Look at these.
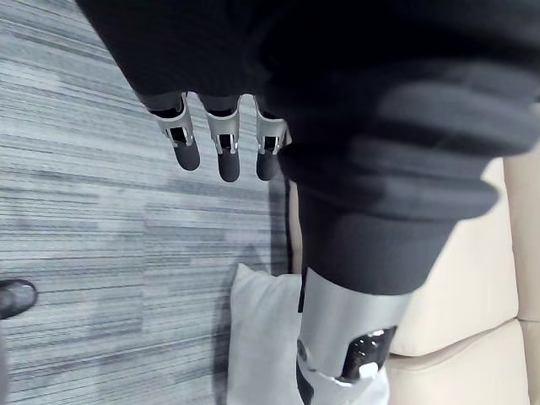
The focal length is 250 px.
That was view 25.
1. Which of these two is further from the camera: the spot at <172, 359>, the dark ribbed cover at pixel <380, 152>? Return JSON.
{"result": "spot at <172, 359>"}
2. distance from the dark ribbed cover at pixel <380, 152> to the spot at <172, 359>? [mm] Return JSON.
{"result_mm": 659}
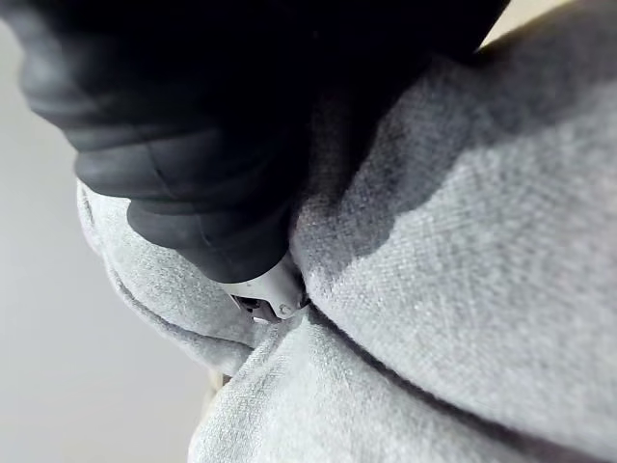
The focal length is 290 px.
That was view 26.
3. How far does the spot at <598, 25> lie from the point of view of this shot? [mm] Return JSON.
{"result_mm": 38}
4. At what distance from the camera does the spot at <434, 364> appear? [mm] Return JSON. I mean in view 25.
{"result_mm": 445}
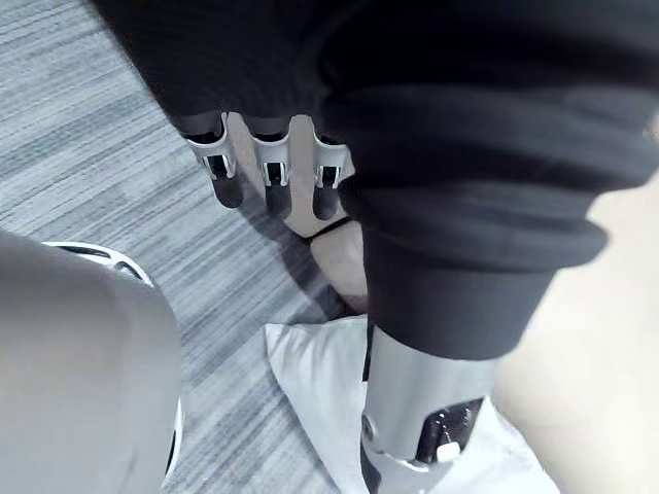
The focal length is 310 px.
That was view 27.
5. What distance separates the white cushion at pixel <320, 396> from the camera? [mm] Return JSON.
{"result_mm": 533}
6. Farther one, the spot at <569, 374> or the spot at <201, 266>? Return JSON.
{"result": "spot at <201, 266>"}
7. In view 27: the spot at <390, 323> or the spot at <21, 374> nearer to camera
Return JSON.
{"result": "spot at <390, 323>"}
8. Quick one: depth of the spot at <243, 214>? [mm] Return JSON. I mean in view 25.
{"result_mm": 692}
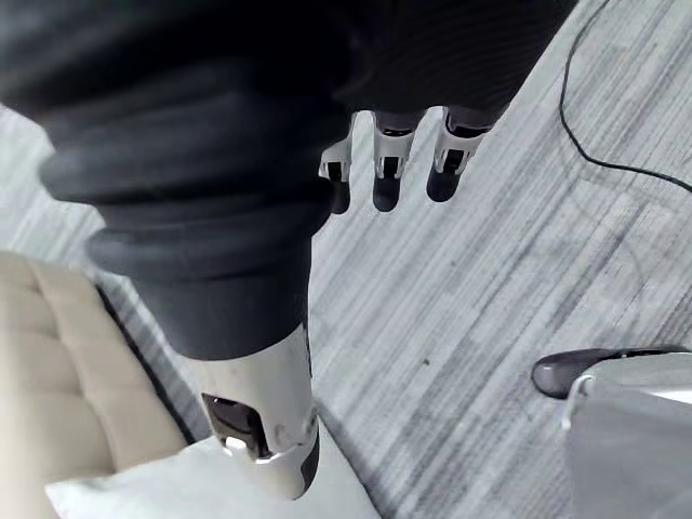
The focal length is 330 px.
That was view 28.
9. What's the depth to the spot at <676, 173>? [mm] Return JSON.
{"result_mm": 493}
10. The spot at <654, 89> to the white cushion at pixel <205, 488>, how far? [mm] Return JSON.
{"result_mm": 935}
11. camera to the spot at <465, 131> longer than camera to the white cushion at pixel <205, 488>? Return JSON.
{"result": false}
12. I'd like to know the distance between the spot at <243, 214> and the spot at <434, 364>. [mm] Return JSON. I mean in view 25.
{"result_mm": 511}
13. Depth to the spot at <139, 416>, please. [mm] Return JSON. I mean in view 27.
{"result_mm": 156}
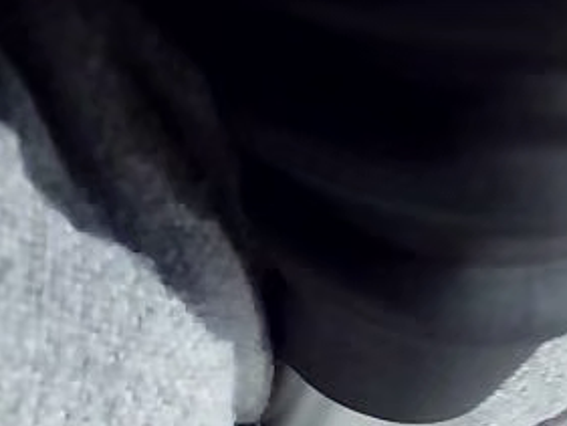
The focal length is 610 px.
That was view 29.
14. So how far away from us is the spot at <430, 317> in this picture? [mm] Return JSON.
{"result_mm": 63}
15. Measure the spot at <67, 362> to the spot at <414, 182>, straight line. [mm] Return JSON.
{"result_mm": 36}
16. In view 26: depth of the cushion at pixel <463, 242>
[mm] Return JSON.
{"result_mm": 49}
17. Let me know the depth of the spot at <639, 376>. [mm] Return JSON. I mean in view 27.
{"result_mm": 440}
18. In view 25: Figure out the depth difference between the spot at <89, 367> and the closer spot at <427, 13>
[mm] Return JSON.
{"result_mm": 443}
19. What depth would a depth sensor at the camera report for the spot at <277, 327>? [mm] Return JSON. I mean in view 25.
{"result_mm": 509}
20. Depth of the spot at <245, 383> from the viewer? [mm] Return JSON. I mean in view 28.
{"result_mm": 63}
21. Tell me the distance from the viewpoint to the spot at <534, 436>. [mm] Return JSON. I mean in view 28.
{"result_mm": 484}
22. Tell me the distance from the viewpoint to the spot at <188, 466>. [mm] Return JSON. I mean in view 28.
{"result_mm": 460}
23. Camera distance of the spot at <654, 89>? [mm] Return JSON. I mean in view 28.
{"result_mm": 537}
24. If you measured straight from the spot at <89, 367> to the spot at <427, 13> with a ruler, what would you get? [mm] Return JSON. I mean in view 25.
{"result_mm": 669}
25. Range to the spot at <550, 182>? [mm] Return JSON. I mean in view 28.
{"result_mm": 568}
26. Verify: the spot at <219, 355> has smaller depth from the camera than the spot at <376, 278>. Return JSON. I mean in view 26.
{"result": false}
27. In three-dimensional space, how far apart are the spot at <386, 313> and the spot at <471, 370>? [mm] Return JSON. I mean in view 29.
{"result_mm": 13}
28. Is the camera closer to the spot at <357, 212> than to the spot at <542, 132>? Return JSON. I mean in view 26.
{"result": false}
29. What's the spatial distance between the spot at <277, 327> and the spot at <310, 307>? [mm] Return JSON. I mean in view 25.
{"result_mm": 487}
